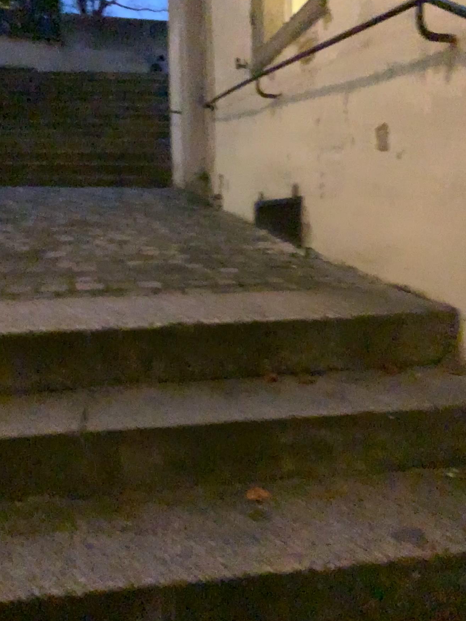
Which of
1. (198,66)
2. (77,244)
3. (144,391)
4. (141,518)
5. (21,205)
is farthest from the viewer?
(198,66)

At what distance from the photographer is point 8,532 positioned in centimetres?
112

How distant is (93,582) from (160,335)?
68 cm

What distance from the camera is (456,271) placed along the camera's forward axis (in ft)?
5.25

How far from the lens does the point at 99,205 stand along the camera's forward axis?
4189mm

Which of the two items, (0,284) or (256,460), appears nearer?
(256,460)

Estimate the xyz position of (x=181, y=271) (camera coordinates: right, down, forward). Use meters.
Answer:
(-0.19, -0.15, 2.14)

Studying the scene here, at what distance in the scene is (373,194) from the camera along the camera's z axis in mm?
2044

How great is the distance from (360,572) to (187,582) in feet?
1.04

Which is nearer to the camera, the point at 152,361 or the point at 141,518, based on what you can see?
the point at 141,518

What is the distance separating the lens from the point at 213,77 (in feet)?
14.1

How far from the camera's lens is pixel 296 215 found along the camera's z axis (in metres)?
2.80

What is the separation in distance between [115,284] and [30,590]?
1092 mm

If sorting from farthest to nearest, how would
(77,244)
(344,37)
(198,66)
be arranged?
(198,66) → (77,244) → (344,37)

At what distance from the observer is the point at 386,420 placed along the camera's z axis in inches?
54.0

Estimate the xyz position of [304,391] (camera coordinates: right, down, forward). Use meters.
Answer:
(0.18, 0.20, 1.44)

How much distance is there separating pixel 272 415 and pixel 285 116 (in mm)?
1972

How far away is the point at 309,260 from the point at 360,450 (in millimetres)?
1207

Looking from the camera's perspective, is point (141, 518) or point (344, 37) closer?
point (141, 518)

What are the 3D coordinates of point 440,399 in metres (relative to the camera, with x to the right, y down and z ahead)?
(0.51, 0.22, 1.41)

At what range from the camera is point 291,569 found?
1.04 metres

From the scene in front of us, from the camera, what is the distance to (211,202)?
4348 mm

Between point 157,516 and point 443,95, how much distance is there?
1.34 m
